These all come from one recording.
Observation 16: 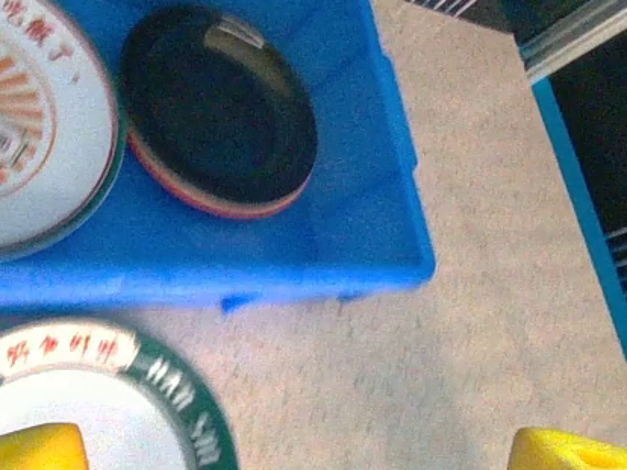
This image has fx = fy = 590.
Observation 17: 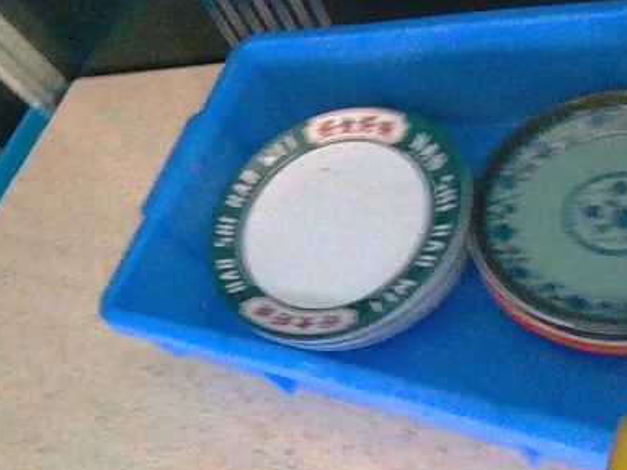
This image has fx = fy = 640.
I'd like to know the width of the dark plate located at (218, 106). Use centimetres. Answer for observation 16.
14.9 cm.

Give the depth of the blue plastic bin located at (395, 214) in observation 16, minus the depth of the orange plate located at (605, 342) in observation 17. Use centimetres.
6.2 cm.

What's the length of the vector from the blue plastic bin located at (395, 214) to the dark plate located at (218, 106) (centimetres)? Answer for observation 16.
14.0 cm.

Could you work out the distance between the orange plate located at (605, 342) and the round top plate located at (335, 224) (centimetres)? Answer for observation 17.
18.7 cm.

